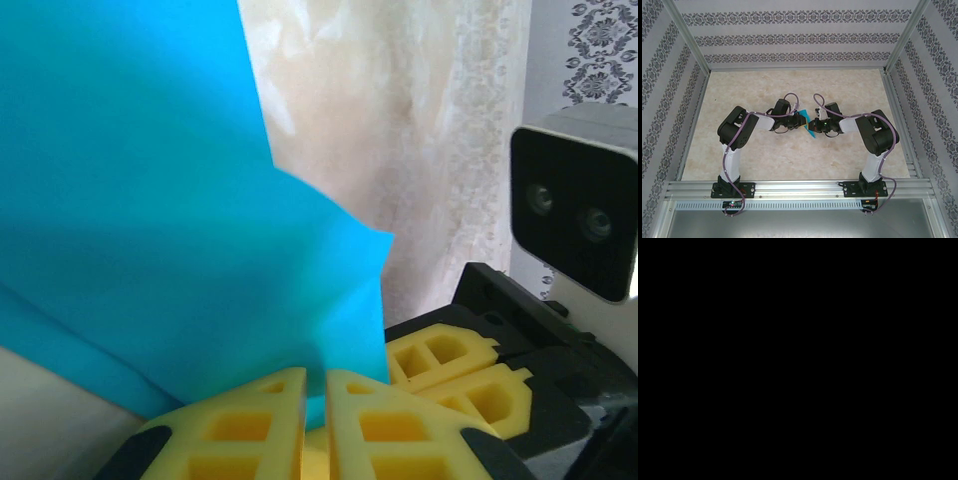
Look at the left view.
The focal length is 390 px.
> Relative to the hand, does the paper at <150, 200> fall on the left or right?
left
